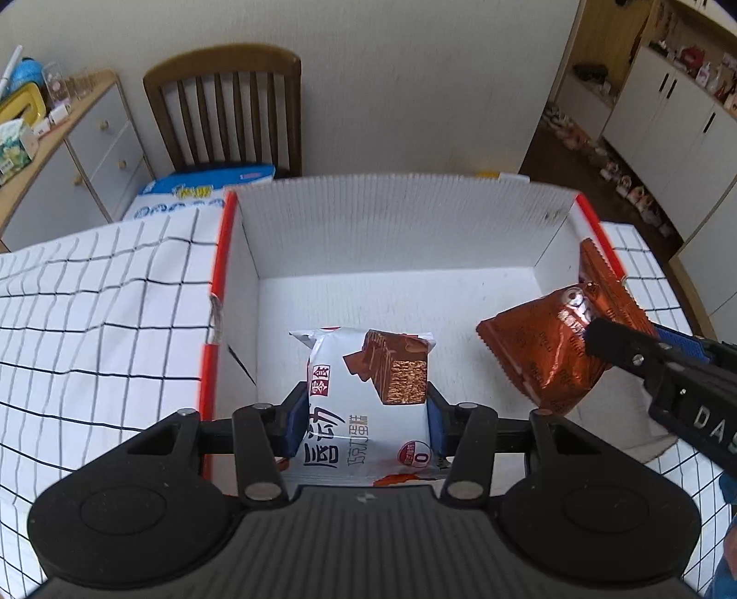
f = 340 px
Q1. Range to the white wafer packet seen at (369, 396) in mm? Reply in plain English.
A1. Estimated at 123 millimetres.

Q2. Length of the straight line joining the open box seen at (396, 221) and the white wafer packet seen at (369, 396) in mm? Reply in plain English.
A2. Around 166 millimetres, point to point.

Q3. Say whether the open box seen at (396, 221) is located less than 390 millimetres from the camera that shot this. Answer yes or no.
A3. Yes

Q4. Which is closer: the spot at (577, 414), the spot at (371, 417)? Reply in plain English.
A4. The spot at (371, 417), I think.

